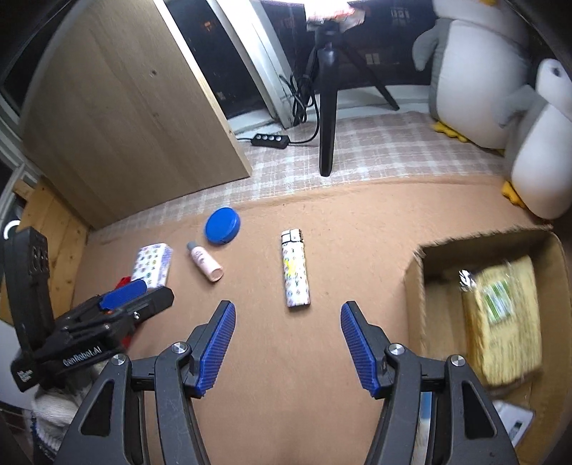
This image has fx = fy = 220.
What is the depth value of pixel (316,328)? [mm] Just the number. 198
Okay, pixel (264,312) versus pixel (164,296): which one's closer to the camera? pixel (164,296)
So which is further, pixel (263,303) or pixel (262,131)? pixel (262,131)
